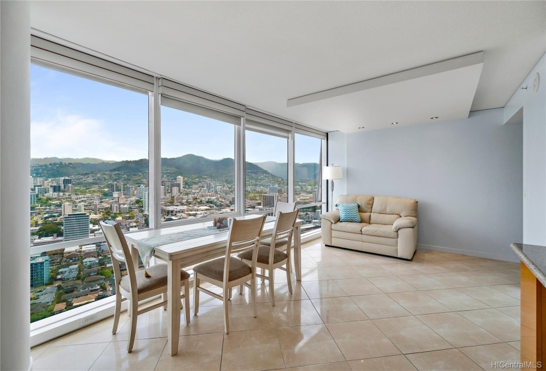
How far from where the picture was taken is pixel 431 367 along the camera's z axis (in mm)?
1739

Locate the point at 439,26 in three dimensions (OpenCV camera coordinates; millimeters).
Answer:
(1302, -1242, 1920)

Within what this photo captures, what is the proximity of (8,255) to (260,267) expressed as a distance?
194cm

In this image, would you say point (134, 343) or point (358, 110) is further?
point (358, 110)

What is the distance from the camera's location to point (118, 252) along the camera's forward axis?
1.94 meters

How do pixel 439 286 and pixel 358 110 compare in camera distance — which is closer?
pixel 439 286

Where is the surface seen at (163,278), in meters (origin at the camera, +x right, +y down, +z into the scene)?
(-0.92, 0.78, 2.05)

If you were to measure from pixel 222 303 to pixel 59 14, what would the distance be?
2935mm

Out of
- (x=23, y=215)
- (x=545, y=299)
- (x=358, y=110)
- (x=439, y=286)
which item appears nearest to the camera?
(x=545, y=299)

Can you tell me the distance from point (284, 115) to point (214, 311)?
3405 millimetres

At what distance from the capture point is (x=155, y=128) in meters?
2.95

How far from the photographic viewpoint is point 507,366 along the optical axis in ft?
5.69

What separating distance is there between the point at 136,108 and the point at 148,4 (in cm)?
143

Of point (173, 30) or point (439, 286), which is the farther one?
point (439, 286)

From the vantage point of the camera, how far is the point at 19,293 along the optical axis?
1.48 meters

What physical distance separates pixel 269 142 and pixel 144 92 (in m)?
2.39

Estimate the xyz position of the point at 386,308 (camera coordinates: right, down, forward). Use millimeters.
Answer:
(1183, 1283, 2561)

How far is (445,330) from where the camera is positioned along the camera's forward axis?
2.16 meters

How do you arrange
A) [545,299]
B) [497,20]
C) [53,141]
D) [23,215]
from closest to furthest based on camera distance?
[545,299] < [23,215] < [497,20] < [53,141]

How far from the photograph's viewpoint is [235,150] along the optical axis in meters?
4.09

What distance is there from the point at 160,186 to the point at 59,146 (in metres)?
1.01

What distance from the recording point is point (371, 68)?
104 inches

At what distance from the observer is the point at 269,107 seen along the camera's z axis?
4168 mm
